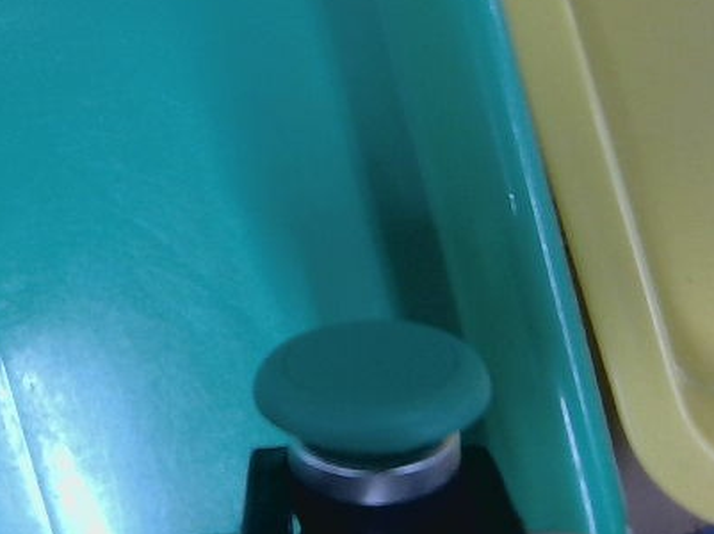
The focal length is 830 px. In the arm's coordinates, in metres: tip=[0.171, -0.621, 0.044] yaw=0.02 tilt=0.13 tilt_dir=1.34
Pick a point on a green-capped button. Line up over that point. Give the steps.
Green-capped button: at (373, 390)
Going straight down, the gripper lands at: (369, 499)
Gap right in the picture ≈ -0.001 m
Gap up in the picture ≈ 0.026 m
Picture right, in the arm's axes = (cos(yaw), sin(yaw)) = (cos(0.02), sin(0.02)) = (1.000, 0.020)
Picture up, in the arm's axes = (-sin(yaw), cos(yaw)) = (-0.020, 1.000)
Move = gap right × picture right + gap up × picture up = -0.001 × (1.000, 0.020) + 0.026 × (-0.020, 1.000) = (-0.002, 0.026) m
Target = tip + move = (0.171, -0.621) + (-0.002, 0.026) = (0.169, -0.595) m
Length of the move = √((-0.002)² + 0.026²) = 0.026 m
Lined up before the move (within 0.02 m)? 0.026 ≥ 0.02, so no
